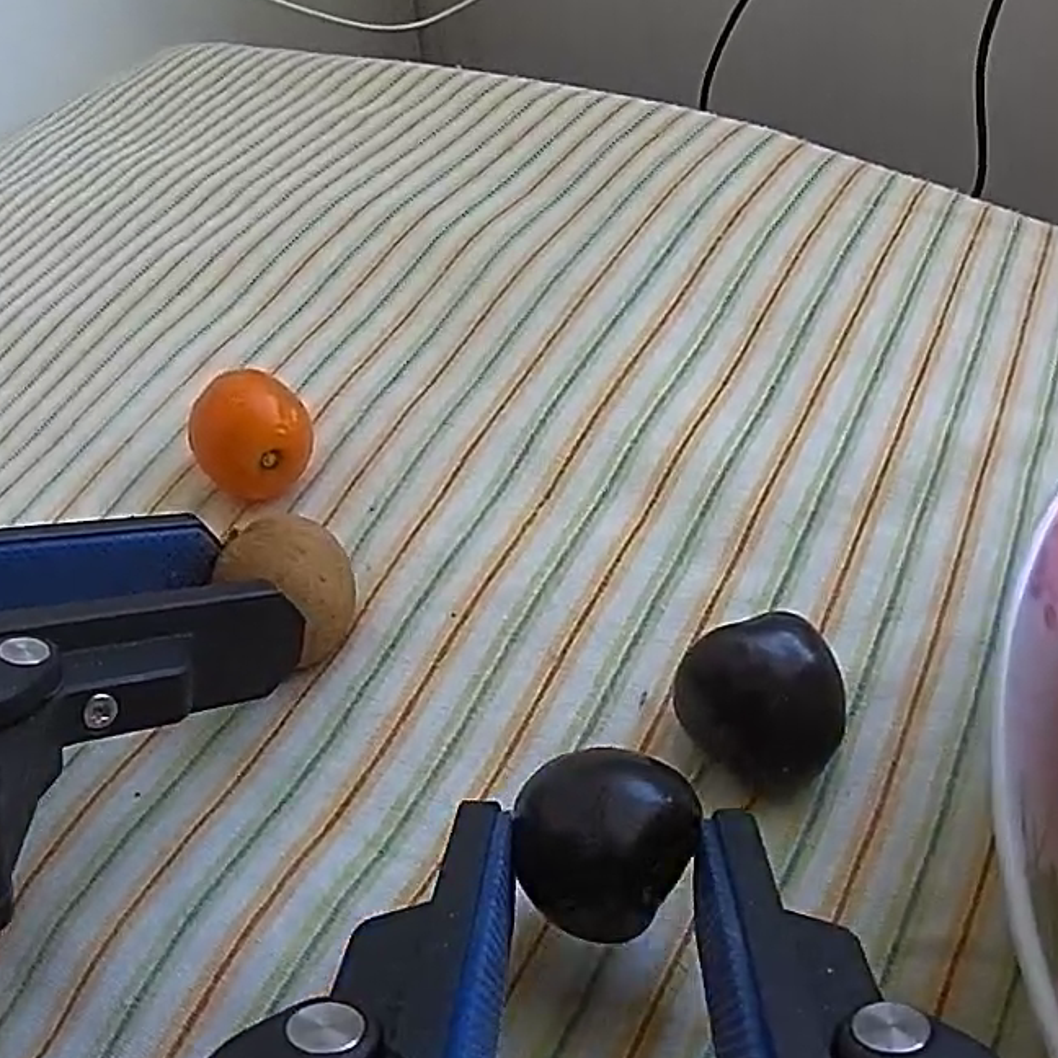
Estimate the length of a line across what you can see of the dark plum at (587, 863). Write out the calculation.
Actual span: about 2.4 cm
Endpoints: (555, 928), (642, 754)
Apparent span = sqrt((642 - 555)^2 + (928 - 754)^2) = 195 px
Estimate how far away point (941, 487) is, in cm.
18.0
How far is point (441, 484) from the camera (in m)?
0.184
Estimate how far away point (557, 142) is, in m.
0.266
